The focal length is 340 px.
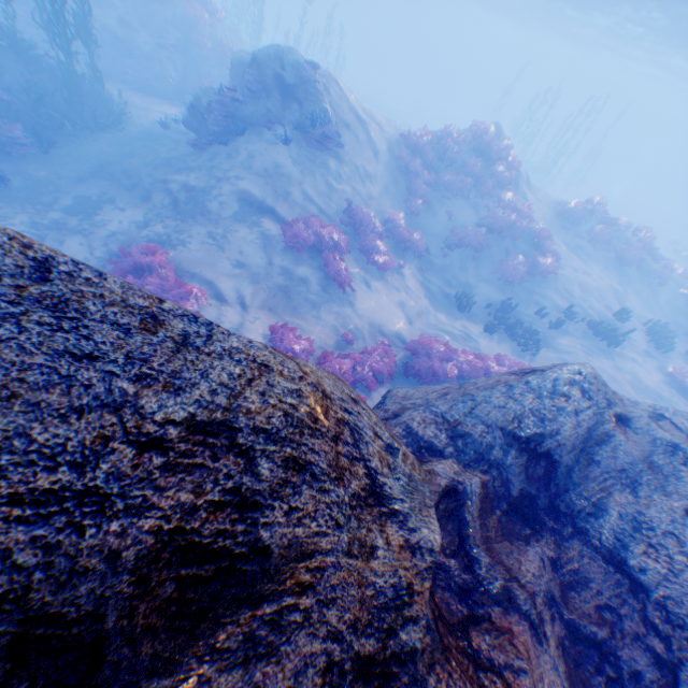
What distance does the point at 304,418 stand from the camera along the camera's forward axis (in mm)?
2047

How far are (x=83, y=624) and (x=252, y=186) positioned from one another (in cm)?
1292

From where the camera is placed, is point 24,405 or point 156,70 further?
point 156,70

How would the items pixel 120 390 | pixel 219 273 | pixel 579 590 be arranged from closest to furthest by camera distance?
pixel 120 390 → pixel 579 590 → pixel 219 273

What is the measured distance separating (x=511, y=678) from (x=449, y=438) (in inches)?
102

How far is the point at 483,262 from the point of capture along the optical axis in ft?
52.5

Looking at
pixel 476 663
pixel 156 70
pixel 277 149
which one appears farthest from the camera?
pixel 156 70

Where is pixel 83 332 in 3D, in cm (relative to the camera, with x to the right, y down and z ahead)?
(-112, -5, 148)

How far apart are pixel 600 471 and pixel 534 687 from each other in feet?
10.7

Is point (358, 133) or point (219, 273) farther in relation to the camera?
point (358, 133)

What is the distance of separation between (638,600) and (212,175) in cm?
1460

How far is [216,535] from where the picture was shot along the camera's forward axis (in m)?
1.48

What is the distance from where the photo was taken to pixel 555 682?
3.05 meters

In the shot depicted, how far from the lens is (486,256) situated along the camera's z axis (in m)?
16.0

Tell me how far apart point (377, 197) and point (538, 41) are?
242 feet

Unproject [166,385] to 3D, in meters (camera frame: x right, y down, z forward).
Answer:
(-0.82, 0.19, 1.58)

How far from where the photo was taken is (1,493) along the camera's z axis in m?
1.14

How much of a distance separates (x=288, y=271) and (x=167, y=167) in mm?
6727

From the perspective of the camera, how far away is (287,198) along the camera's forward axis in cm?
1251

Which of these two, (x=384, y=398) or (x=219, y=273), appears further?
(x=219, y=273)

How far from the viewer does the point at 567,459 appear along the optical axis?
4.83 metres

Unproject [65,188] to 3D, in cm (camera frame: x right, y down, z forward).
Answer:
(-969, -540, 1195)

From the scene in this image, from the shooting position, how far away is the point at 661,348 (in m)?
16.4
